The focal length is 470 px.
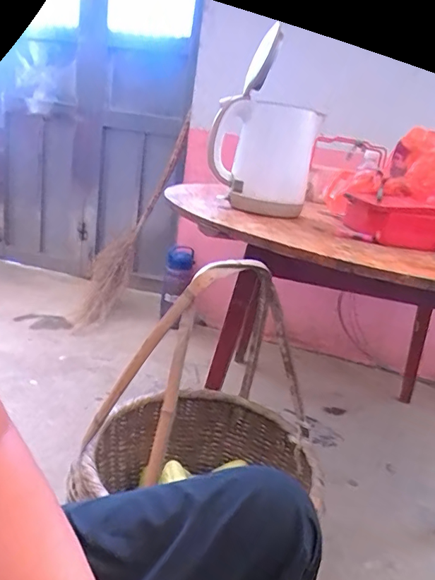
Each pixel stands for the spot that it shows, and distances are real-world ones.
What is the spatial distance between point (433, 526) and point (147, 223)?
1.46 meters

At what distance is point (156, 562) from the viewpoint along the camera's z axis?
1.200 feet

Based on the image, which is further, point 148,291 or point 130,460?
point 148,291

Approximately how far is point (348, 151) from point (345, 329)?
27.11 inches

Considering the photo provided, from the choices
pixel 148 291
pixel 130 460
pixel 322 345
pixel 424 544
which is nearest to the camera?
pixel 130 460

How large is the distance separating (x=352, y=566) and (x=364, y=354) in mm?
984

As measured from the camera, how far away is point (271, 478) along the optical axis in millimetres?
429

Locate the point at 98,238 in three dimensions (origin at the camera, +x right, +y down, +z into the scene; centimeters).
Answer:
(-53.8, -23.5, 210.6)

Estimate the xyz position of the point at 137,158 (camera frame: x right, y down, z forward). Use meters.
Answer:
(-0.330, -0.543, 1.918)

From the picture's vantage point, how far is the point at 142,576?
36.1 centimetres

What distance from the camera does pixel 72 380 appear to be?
1463mm

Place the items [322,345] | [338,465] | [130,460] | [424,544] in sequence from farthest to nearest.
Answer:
1. [322,345]
2. [338,465]
3. [424,544]
4. [130,460]

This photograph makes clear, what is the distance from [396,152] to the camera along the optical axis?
1008 millimetres

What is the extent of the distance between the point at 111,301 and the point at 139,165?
57.2cm

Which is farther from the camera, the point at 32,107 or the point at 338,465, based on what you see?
the point at 32,107

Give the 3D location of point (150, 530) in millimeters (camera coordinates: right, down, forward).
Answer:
(-55, 198, 383)

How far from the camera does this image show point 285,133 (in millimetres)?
926

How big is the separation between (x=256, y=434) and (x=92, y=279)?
1.36 meters

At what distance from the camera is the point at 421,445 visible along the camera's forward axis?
4.652 feet

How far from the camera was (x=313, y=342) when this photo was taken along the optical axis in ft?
6.21

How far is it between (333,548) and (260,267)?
2.265 ft

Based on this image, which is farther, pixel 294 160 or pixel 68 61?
pixel 68 61

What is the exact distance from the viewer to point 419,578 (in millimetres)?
925
